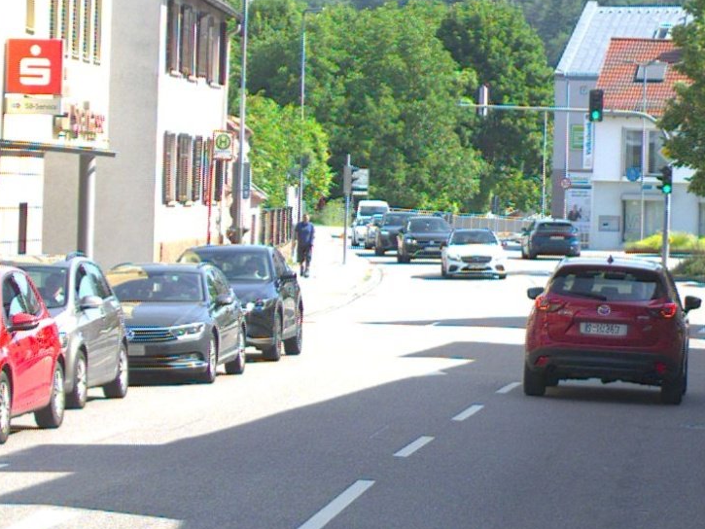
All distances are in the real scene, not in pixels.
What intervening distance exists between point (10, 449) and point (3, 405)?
2.44 metres

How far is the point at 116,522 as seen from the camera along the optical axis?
19.3 meters

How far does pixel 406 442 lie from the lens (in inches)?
1130

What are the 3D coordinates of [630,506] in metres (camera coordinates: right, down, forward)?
(1.92, 1.66, 22.97)

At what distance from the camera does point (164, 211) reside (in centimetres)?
5779

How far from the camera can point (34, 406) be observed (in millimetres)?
27459

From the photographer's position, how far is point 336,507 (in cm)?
2092

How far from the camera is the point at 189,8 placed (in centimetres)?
6485

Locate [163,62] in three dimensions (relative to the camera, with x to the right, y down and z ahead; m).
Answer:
(-3.16, -3.34, 55.72)

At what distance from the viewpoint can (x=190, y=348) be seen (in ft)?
130

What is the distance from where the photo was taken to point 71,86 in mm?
48351

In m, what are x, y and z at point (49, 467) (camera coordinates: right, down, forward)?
(-2.16, 1.44, 23.71)

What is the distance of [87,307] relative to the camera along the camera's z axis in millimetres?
28443

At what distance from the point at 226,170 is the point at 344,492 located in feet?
141
